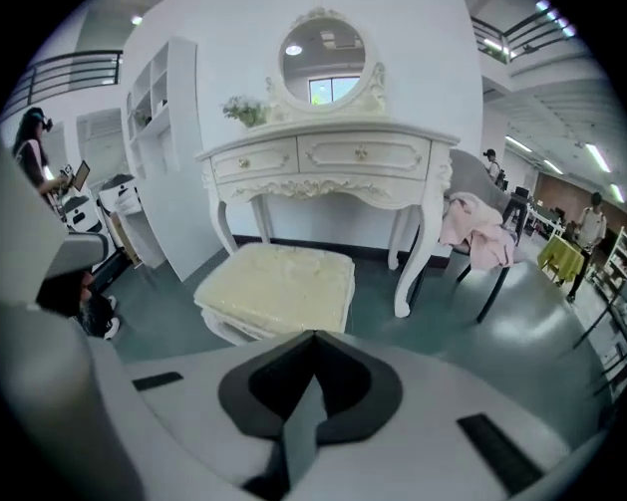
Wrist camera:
(1) Check whether the distance from the camera to the white dressing table at pixel (332,160) exceeds 60 cm. Return a boolean.
Solution: False
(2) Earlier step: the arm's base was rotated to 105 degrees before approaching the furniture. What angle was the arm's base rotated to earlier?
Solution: The arm's base was rotated to 105 degrees.
(3) What's the z-distance of pixel (415,147) from the camera?
Solution: ~32.3 cm
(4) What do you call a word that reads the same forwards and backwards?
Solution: A palindrome
(5) Less than 150 cm from the camera: is that where pixel (377,294) is? Return a boolean.
Solution: True
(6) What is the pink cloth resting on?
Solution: A grey chair
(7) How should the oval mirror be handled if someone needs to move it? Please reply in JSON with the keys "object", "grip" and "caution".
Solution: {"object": "oval mirror", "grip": "hold the frame firmly on both sides", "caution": "avoid pressing on the glass or knocking the carved decorations"}
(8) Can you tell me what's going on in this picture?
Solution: A gripper faces an ornate white dressing table with an oval mirror and a cushioned seat in front of it, in a large indoor space with a few people in the background.
(9) Range to pixel (424,166)?
Solution: ~35.0 cm
